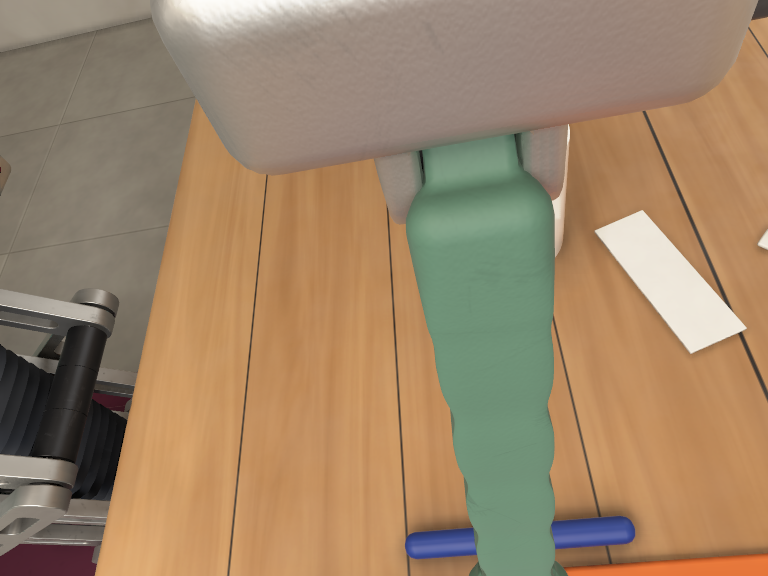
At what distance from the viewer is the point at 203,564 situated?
1.448 feet

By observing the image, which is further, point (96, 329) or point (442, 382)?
point (96, 329)

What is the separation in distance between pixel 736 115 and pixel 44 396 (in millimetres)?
861

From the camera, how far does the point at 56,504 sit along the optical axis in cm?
57.1

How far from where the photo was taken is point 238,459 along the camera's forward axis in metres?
0.481

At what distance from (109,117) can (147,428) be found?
1.912 m

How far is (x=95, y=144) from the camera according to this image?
6.592 feet

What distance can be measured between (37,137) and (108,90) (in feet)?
1.027

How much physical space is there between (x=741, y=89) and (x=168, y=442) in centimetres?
66.4

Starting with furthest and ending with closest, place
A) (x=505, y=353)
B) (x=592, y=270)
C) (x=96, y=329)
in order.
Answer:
(x=96, y=329), (x=592, y=270), (x=505, y=353)

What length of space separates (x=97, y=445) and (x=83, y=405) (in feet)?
0.707

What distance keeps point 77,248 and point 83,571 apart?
1.099 m

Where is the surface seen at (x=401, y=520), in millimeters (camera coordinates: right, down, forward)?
(13, 177, 429)

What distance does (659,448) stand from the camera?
0.419m

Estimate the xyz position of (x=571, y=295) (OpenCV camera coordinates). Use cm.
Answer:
(16.6, 0.7, 50.0)

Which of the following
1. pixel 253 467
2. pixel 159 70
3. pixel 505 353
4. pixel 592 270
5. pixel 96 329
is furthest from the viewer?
pixel 159 70

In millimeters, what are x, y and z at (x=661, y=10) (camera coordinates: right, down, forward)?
(21, -21, 42)

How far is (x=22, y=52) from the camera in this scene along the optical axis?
247.4 centimetres

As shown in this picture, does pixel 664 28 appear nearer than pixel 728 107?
Yes

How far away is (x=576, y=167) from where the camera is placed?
575 mm

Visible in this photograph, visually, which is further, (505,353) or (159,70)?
(159,70)

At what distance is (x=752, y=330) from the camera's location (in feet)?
1.482

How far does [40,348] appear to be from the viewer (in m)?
0.791
